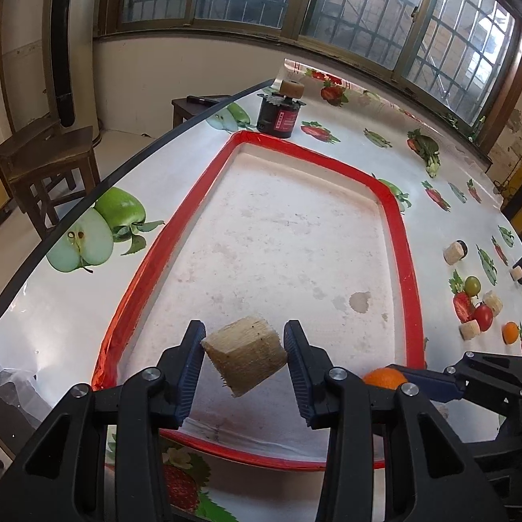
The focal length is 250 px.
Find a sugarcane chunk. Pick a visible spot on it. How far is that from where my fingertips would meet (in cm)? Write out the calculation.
Where the fingertips would meet: pixel (243, 327), depth ≈ 13.1 cm
Sugarcane chunk: pixel (246, 353), depth ≈ 10.3 cm
Forward = object depth - fingertip depth = 10.3 - 13.1 = -2.8 cm
Right of the fingertips ≈ 0.2 cm
Down from the fingertips ≈ 0.5 cm
Distance = √(forward² + right² + down²) = √((-2.8)² + 0.2² + 0.5²) = 2.9 cm
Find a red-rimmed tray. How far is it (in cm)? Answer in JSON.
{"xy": [401, 225], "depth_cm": 22.7}
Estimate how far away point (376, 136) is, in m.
0.47
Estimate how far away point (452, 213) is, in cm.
35.4
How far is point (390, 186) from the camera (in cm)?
33.2
